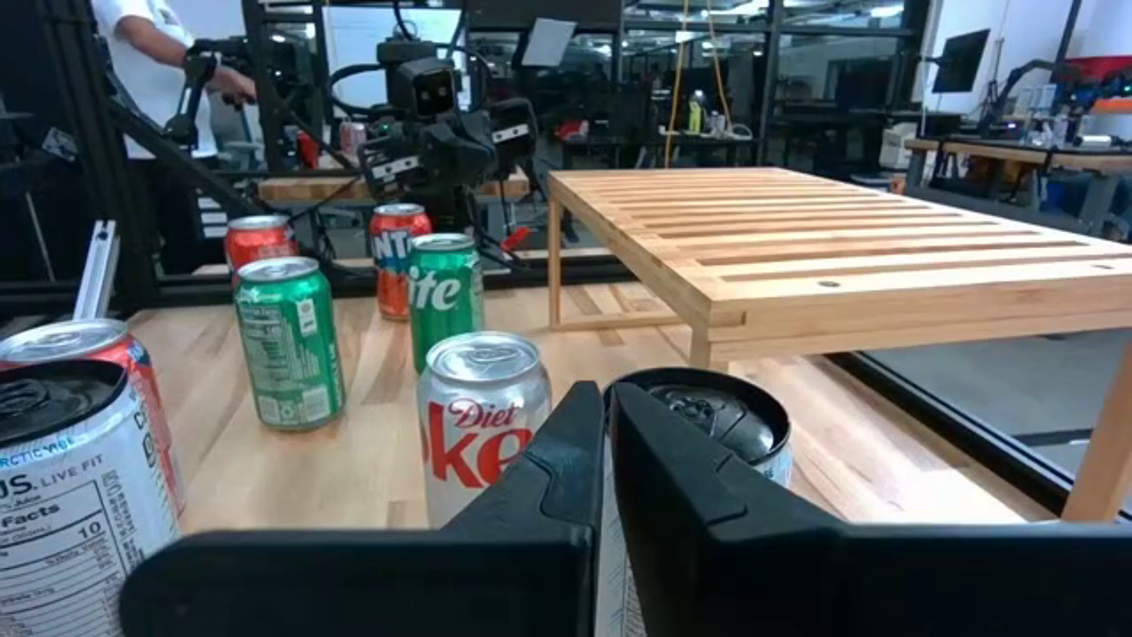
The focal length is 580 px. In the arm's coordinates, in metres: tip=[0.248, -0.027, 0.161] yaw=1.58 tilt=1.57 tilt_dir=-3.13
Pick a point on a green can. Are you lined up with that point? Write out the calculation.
Green can: pixel (285, 310)
Where the gripper would land if lowered vertically: below the picture
Offset right in the picture ≈ -0.203 m
Offset up in the picture ≈ 0.279 m
Picture right, in the arm's axes = (cos(yaw), sin(yaw)) = (cos(1.58), sin(1.58)) = (-0.009, 1.000)
Picture up, in the arm's axes = (-sin(yaw), cos(yaw)) = (-1.000, -0.009)
Move = offset right · picture right + offset up · picture up = -0.203 · (-0.009, 1.000) + 0.279 · (-1.000, -0.009) = (-0.277, -0.206) m
Goal = tip + move = (0.248, -0.027) + (-0.277, -0.206) = (-0.029, -0.233) m
Length of the move = √((-0.277)² + (-0.206)²) = 0.345 m
Lined up (within 0.02 m)? 0.345 ≥ 0.02, so no
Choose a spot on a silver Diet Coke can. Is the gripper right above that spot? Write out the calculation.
Silver Diet Coke can: pixel (485, 381)
Where the gripper would land if lowered vertically: below the picture
Offset right in the picture ≈ -0.045 m
Offset up in the picture ≈ 0.132 m
Picture right, in the arm's axes = (cos(yaw), sin(yaw)) = (cos(1.58), sin(1.58)) = (-0.009, 1.000)
Picture up, in the arm's axes = (-sin(yaw), cos(yaw)) = (-1.000, -0.009)
Move = offset right · picture right + offset up · picture up = -0.045 · (-0.009, 1.000) + 0.132 · (-1.000, -0.009) = (-0.132, -0.046) m
Goal = tip + move = (0.248, -0.027) + (-0.132, -0.046) = (0.116, -0.073) m
Length of the move = √((-0.132)² + (-0.046)²) = 0.140 m
Lined up (within 0.02 m)? 0.140 ≥ 0.02, so no
